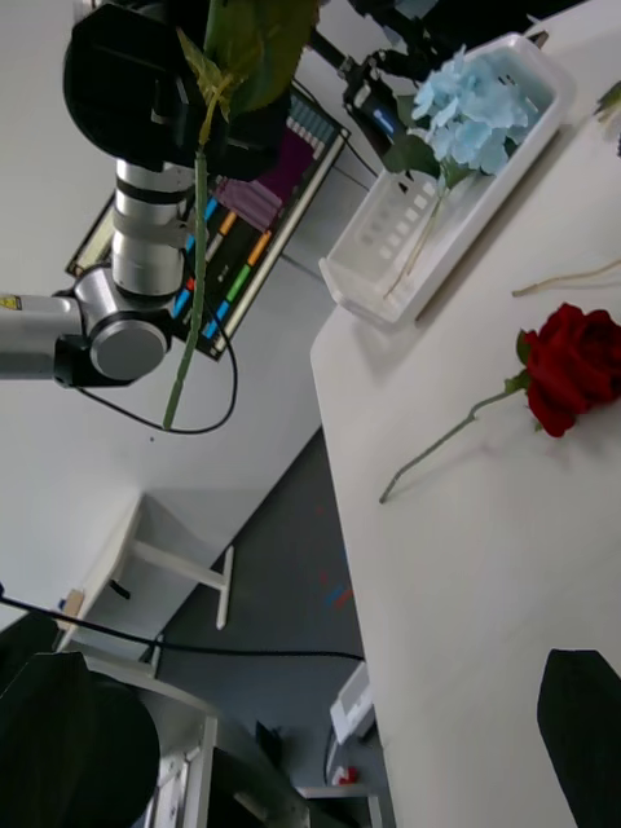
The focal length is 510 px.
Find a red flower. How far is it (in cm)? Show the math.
Pixel: (572, 364)
Endpoints: (545, 324), (600, 404)
Span in pixels = √((600 - 545)² + (404 - 324)²) = 97 px
Actual span ≈ 6.8 cm
Distance from the camera = focal length · actual span / span in pixels = 510 · 6.8 / 97 = 35.8 cm
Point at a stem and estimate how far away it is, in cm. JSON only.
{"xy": [395, 479], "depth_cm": 56.0}
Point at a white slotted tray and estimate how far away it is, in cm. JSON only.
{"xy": [361, 272], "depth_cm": 90.5}
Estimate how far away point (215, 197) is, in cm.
195.0
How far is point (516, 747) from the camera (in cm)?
30.7
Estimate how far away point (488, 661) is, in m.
0.354
